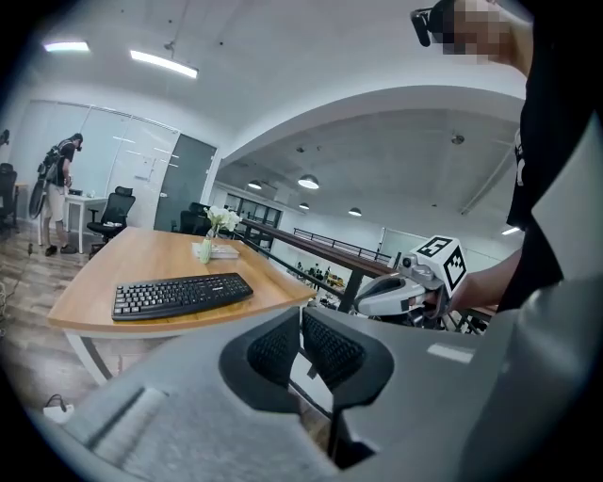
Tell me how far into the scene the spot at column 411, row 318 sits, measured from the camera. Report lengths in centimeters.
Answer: 18.8 cm
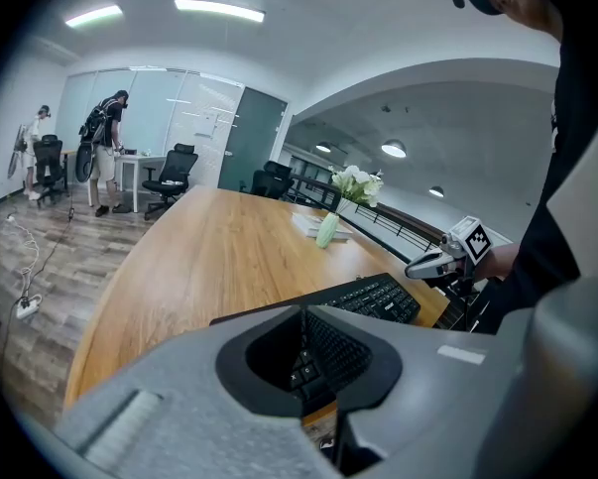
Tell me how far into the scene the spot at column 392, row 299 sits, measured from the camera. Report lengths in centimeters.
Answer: 30.6 cm
